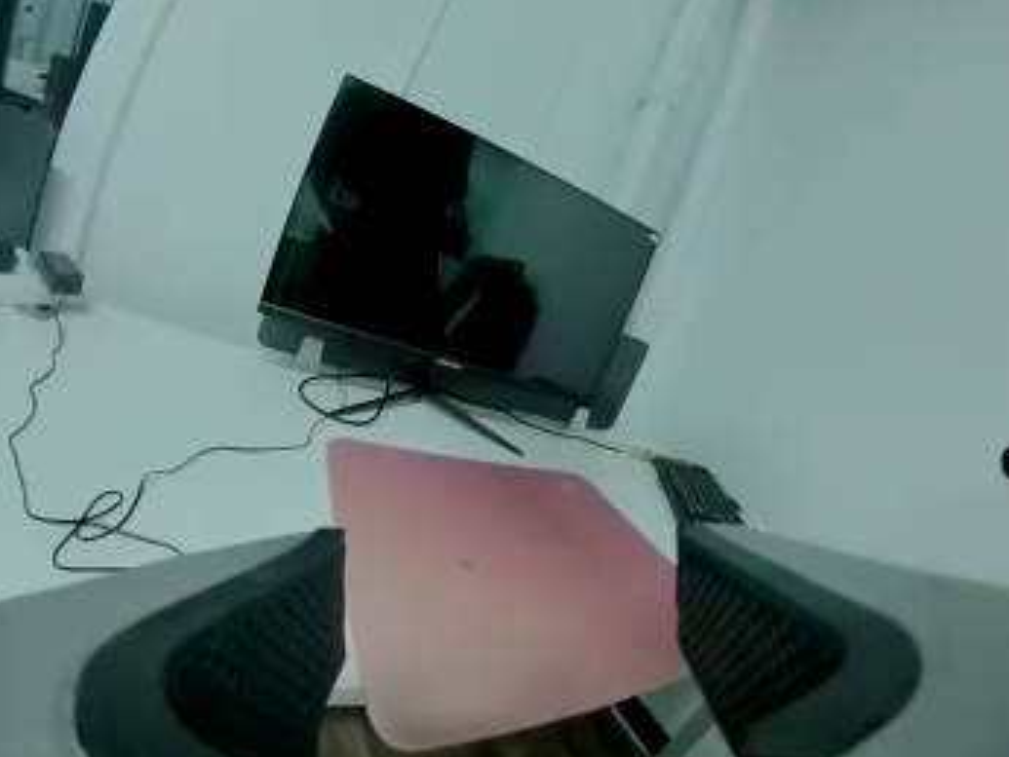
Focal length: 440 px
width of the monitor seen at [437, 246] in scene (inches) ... 14.7
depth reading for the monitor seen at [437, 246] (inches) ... 26.5
